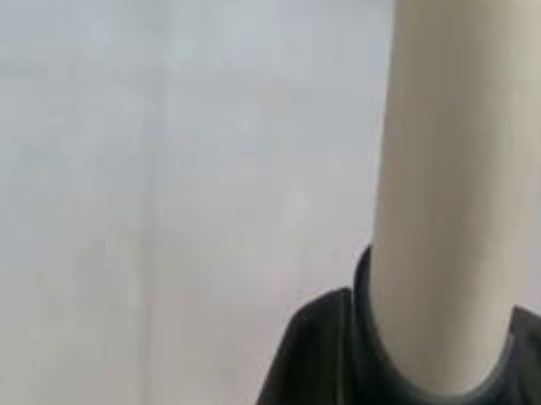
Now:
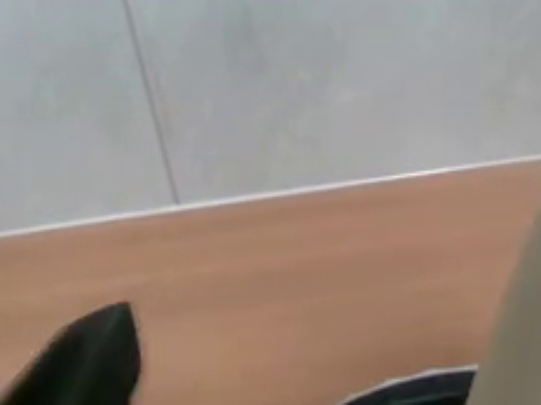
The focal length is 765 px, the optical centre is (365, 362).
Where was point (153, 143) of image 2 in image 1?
out of view
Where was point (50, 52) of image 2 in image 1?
[61, 353]
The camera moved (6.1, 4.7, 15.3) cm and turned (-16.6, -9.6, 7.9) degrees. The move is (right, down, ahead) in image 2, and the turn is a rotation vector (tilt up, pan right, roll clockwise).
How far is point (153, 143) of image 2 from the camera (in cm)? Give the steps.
Same point in image 1: out of view, so can't triangulate
Depth by eye ≈ 64.3 cm
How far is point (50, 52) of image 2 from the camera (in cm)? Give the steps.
Same point in image 1: (61, 353)
Lens distortion: small
With the camera's turn undone = (61, 353) rotated by (16.6, 9.6, -7.9) degrees = (180, 164)
Disparity in x = 180 − 50 = 130 px
Pixels from centre = 180 − 365 = -185 px
Depth = (focal length × move right − pixels from centre × move ahead) / disparity = (765 × 6.1 − (-185) × 15.3) / 130 = (4666.5 − (-2830.5)) / 130 = 7497 / 130 = 57.7 cm
